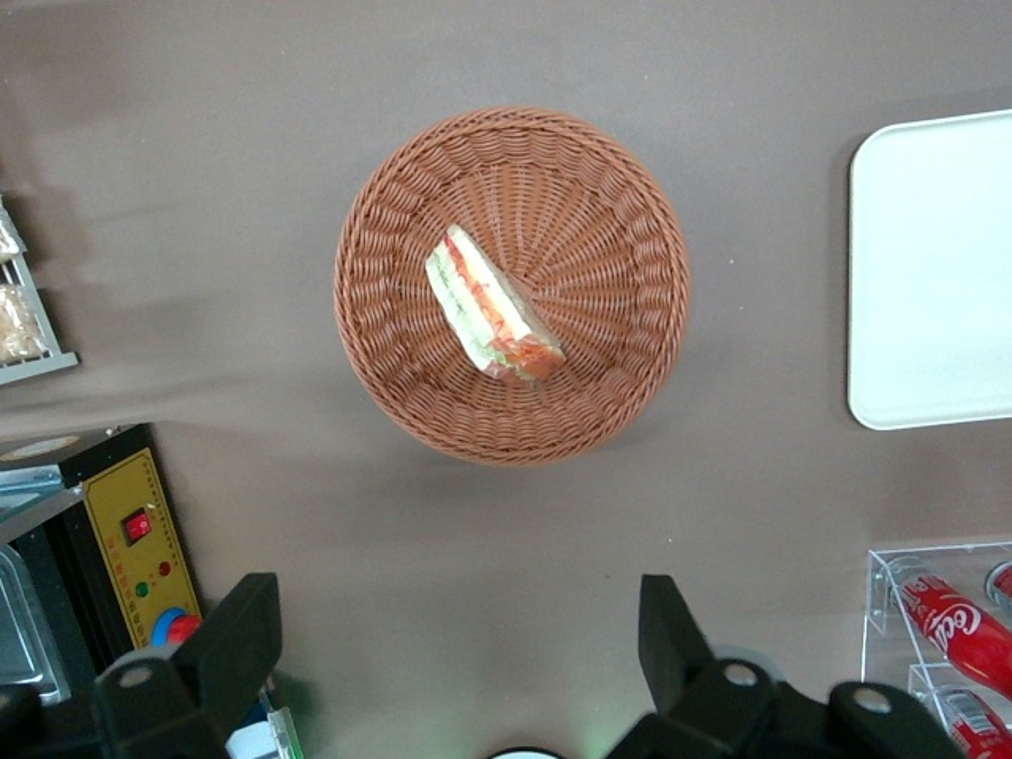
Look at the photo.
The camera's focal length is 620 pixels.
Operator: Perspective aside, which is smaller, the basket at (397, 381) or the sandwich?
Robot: the sandwich
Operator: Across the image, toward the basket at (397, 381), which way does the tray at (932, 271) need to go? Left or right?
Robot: left
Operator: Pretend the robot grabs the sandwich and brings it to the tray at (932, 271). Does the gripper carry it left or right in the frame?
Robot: right
